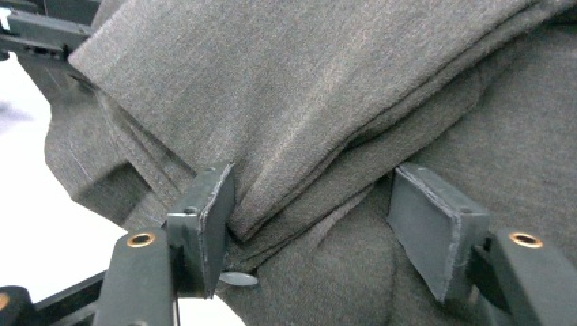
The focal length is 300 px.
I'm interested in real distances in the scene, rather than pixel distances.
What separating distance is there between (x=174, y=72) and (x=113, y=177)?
0.061 metres

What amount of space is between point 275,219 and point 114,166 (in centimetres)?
9.1

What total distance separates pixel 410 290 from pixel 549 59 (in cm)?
8.7

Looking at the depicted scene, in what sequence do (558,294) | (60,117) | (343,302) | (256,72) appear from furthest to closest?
(60,117)
(256,72)
(343,302)
(558,294)

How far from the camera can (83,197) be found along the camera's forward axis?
142 mm

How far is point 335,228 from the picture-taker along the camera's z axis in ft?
0.313

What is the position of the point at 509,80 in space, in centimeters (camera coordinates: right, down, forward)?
(7.5, -2.8, 10.0)

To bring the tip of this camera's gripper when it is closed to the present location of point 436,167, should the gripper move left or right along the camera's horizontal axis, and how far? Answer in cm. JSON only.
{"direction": "right", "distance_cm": 4.0}

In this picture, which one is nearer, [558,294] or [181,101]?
[558,294]

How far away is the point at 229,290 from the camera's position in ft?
0.340

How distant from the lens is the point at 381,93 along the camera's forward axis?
8.4 cm

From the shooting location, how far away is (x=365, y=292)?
0.089m

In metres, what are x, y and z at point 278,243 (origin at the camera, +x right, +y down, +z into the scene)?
(-0.003, 0.026, 0.094)

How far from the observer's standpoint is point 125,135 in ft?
0.439

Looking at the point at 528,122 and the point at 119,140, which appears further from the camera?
the point at 119,140

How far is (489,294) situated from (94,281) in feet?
0.293

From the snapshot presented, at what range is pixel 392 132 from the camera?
9.2 cm

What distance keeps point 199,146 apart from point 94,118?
8.6cm

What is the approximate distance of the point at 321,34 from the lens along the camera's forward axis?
3.97 inches

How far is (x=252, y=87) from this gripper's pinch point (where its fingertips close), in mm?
42

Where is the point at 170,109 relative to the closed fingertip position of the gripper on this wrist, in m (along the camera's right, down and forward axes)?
(-0.056, -0.028, 0.007)

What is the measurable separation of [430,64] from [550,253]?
2.07 inches

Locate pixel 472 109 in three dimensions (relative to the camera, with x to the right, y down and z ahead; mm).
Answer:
(64, -18, 101)

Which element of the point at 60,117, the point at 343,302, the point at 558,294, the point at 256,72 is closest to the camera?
the point at 558,294

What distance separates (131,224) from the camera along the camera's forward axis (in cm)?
14.0

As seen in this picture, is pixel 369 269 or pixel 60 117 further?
pixel 60 117

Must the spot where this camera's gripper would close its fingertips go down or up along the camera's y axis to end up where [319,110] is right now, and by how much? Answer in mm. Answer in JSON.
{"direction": "up", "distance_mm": 22}
